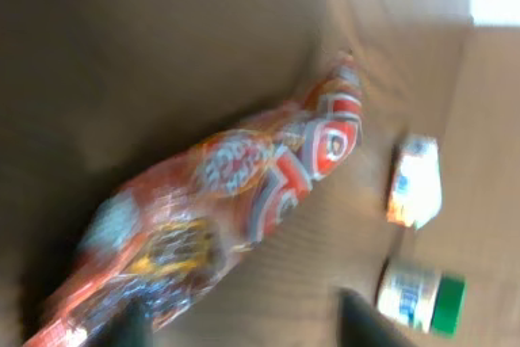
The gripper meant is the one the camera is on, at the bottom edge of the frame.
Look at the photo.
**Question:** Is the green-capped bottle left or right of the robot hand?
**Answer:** Right.

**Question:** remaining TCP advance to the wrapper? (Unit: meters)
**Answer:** 0.037 meters.

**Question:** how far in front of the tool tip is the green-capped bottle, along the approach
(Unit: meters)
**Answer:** 0.304 meters.

